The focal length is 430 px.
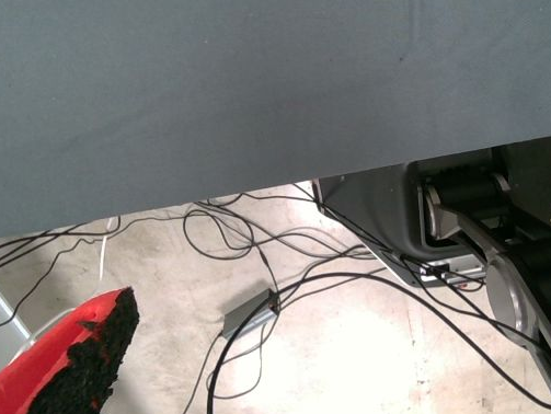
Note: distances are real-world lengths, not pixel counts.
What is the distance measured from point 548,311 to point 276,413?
1697 mm

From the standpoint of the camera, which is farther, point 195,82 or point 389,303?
point 389,303

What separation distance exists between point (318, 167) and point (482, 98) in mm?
112

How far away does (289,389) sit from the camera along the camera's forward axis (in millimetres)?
1853

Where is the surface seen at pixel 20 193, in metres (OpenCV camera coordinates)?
(-0.168, -0.009, 0.295)

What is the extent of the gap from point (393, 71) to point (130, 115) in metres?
0.16

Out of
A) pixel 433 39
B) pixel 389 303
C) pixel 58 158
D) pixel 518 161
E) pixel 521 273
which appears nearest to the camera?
pixel 433 39

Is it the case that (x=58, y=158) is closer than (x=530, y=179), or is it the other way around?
(x=58, y=158)

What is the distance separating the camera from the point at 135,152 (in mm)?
280

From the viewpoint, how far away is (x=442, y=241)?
3.289 feet

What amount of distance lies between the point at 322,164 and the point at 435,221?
0.74 meters

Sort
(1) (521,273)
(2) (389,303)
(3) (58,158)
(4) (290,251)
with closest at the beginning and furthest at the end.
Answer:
(3) (58,158)
(1) (521,273)
(4) (290,251)
(2) (389,303)

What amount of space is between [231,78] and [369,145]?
96 mm

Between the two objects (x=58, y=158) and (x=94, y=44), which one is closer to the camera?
(x=94, y=44)

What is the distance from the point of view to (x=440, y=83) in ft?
0.83

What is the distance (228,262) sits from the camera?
150.8 cm

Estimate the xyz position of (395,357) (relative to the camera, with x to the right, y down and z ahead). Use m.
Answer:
(0.506, 0.633, 1.756)

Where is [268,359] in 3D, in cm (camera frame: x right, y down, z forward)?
(-2.5, 62.6, 175.7)

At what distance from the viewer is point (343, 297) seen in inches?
62.56

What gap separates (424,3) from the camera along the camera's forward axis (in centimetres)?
23.2

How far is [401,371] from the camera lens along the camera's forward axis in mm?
1805

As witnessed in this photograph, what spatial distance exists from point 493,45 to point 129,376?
1.91 meters

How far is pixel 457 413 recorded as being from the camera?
1.96m
